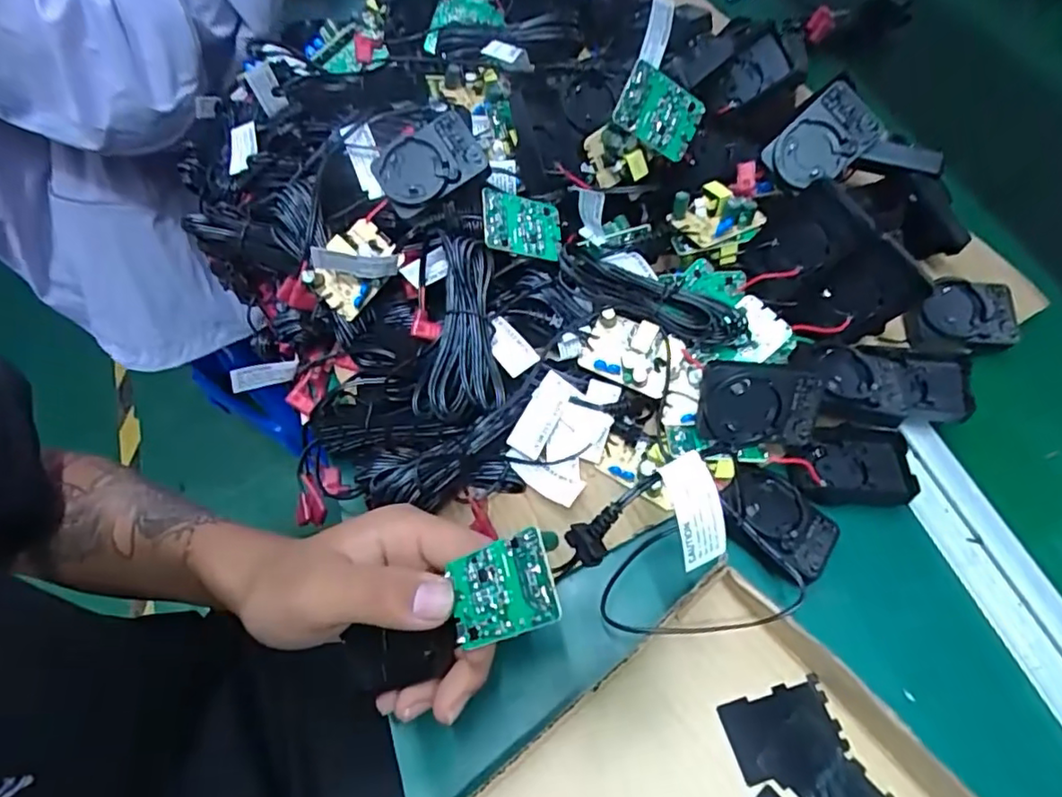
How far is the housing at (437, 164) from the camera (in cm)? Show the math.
Endpoints: (383, 190), (474, 136)
Physical size ≈ 5.9 cm
Size in the image = √((474 - 383)² + (190 - 136)²) = 106 px
Focal length ≈ 590 px
Depth = focal length × physical size / size in the image = 590 × 5.9 / 106 = 32.8 cm
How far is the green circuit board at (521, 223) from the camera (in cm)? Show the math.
Endpoints: (483, 216), (560, 235)
Physical size ≈ 4.6 cm
Size in the image = √((560 - 483)² + (235 - 216)²) = 79 px
Depth = focal length × physical size / size in the image = 590 × 4.6 / 79 = 34.4 cm
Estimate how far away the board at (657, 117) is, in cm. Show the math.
Endpoints: (621, 91), (694, 134)
Physical size ≈ 4.9 cm
Size in the image = √((694 - 621)² + (134 - 91)²) = 85 px
Depth = focal length × physical size / size in the image = 590 × 4.9 / 85 = 34.0 cm
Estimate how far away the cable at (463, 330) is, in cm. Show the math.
Endpoints: (480, 241), (447, 421)
Physical size ≈ 9.4 cm
Size in the image = √((480 - 447)² + (421 - 241)²) = 183 px
Depth = focal length × physical size / size in the image = 590 × 9.4 / 183 = 30.3 cm
